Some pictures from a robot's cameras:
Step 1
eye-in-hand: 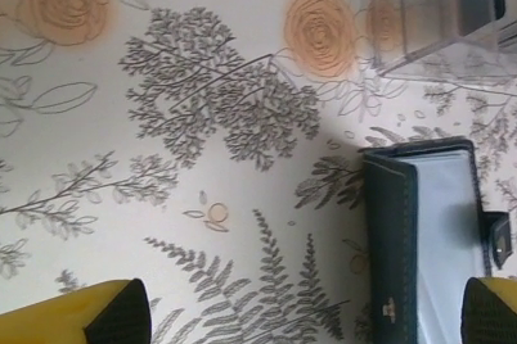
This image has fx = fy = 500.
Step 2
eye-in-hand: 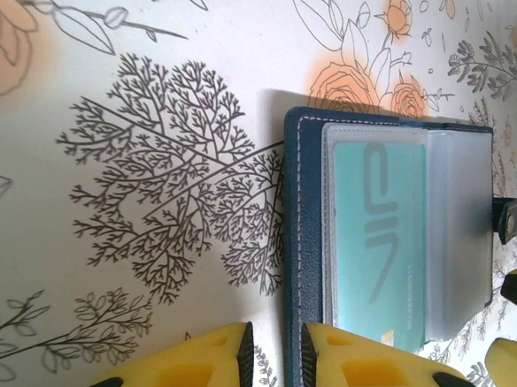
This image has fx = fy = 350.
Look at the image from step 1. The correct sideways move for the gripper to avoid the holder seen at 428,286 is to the left.
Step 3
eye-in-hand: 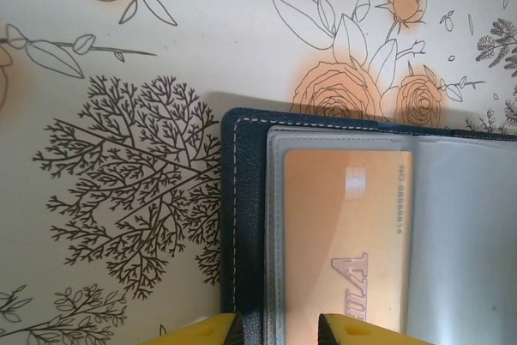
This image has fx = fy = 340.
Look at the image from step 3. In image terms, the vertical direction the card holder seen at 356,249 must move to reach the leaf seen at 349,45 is up.
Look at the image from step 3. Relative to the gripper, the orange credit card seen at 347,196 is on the right.
